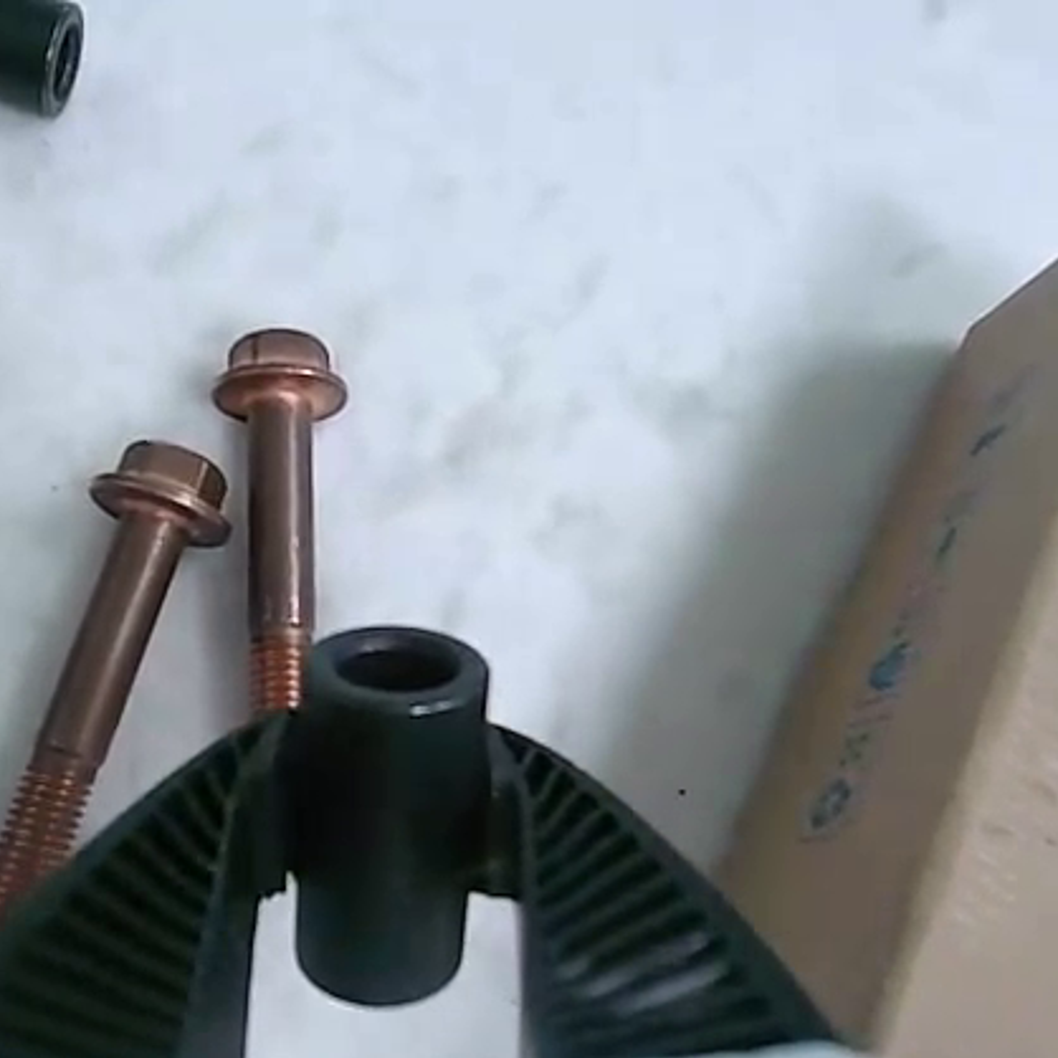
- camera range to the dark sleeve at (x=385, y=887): 12.4cm
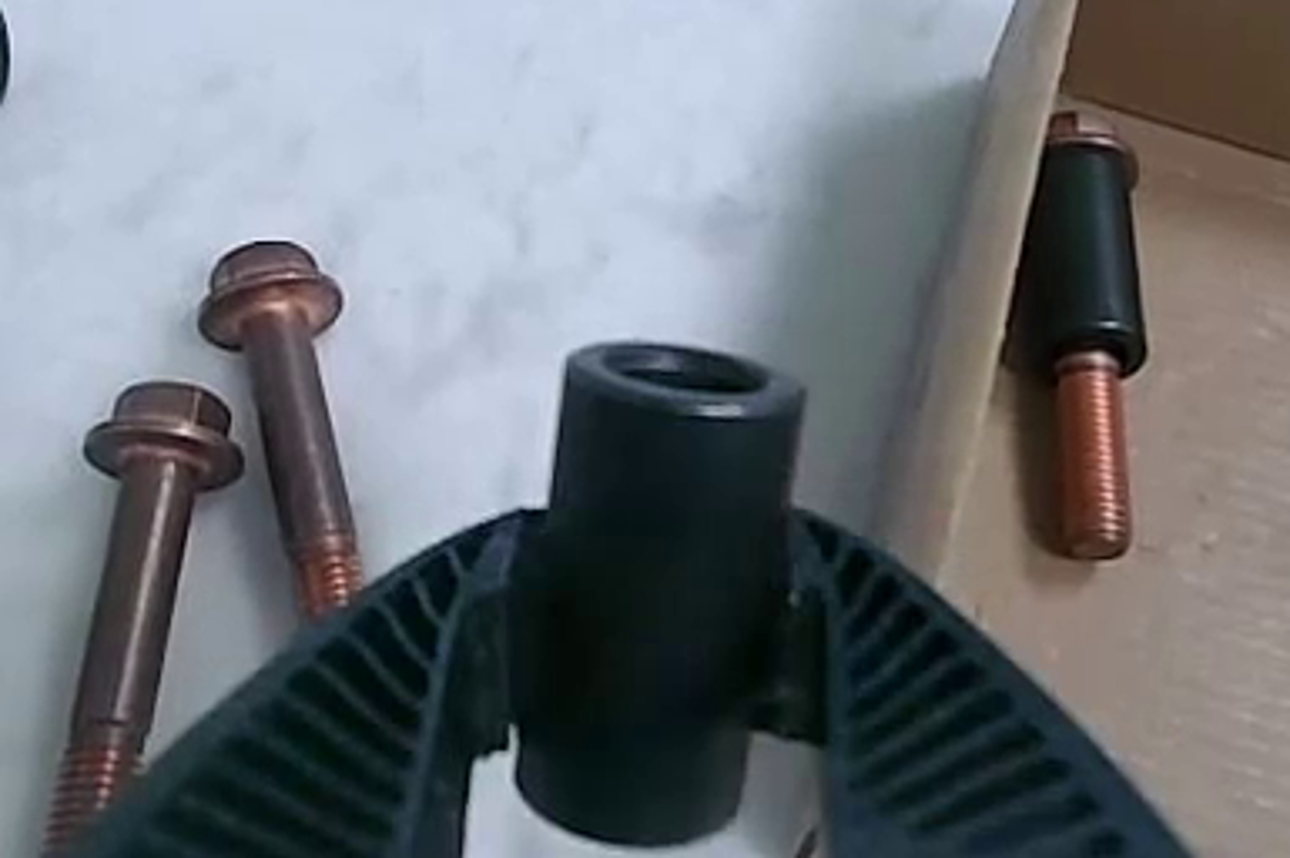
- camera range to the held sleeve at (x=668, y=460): 11.7cm
